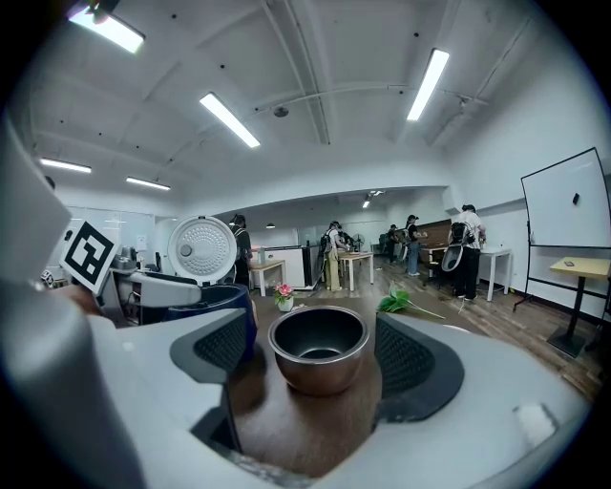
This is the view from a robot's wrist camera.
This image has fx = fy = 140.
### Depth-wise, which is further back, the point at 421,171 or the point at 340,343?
Probably the point at 421,171.

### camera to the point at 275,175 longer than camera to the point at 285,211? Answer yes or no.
no

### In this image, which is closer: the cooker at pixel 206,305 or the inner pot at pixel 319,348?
That's the cooker.

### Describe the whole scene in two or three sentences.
A wide fisheye view looks past pale gripper jaws at a metal pot on a brown tabletop, with a dark blue appliance with its round lid raised, a pink flower and some green leaves nearby. Behind the table, several people stand at tables in a large white room with strip lights on the ceiling. A whiteboard on a stand and a small table are on the right.

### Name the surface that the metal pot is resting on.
A brown tabletop

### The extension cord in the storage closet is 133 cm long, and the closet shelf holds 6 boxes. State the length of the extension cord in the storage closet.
133 cm

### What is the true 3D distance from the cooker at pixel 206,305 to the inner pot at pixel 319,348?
approx 34 cm

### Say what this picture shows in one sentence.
A gripper's two jaws are on either side of a metal pot on a brown table, in a bright room where people are standing at other tables.

